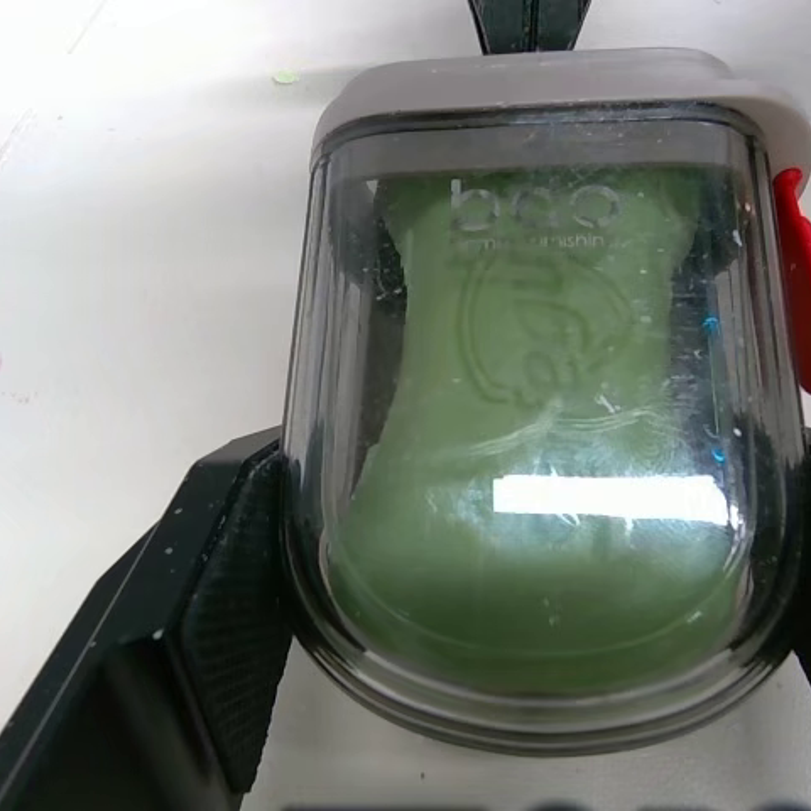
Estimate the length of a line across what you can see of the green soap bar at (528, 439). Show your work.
Physical size: about 6.1 cm
Edge pixels: (519, 172), (538, 692)
Apparent size = sqrt((538 - 519)^2 + (692 - 172)^2) = 520 px
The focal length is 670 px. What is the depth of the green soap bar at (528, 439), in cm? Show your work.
Distance from the camera = focal length * physical size / apparent size = 670 * 6.1 / 520 = 7.9 cm
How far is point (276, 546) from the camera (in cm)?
8.0
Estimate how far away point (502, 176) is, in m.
0.08
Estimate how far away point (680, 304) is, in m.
0.08
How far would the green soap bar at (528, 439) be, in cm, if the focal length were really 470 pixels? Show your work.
Distance from the camera = focal length * physical size / apparent size = 470 * 6.1 / 520 = 5.5 cm
